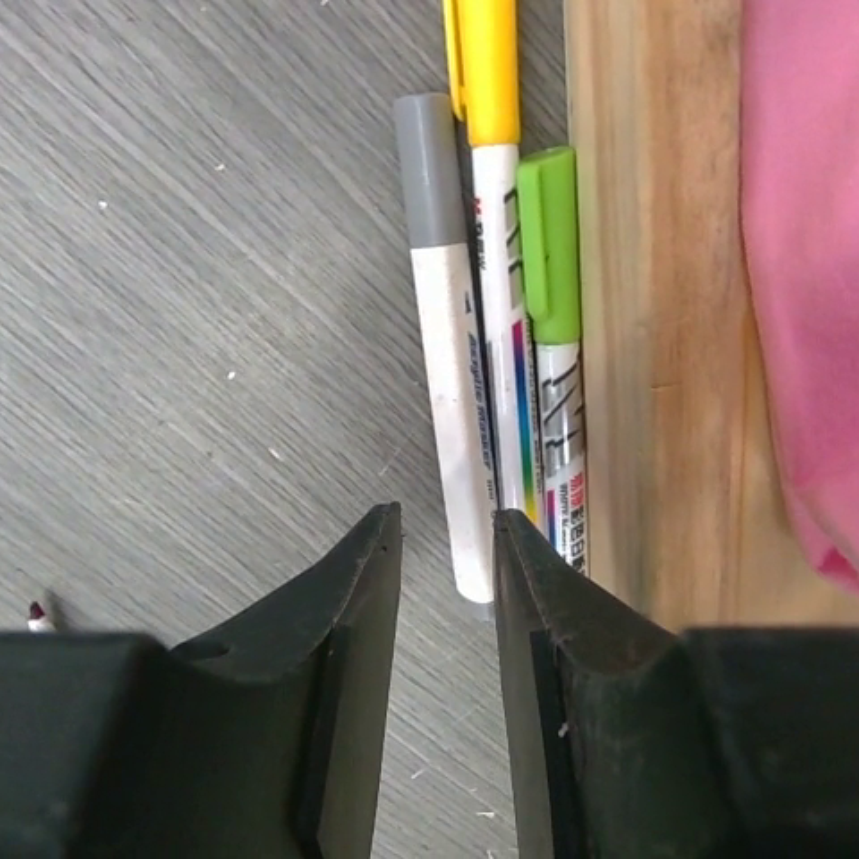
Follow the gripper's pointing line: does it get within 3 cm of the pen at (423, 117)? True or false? false
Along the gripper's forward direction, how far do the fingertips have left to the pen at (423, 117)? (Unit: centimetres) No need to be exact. approximately 6 cm
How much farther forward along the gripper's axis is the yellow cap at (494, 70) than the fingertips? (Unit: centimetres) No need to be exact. approximately 6 cm
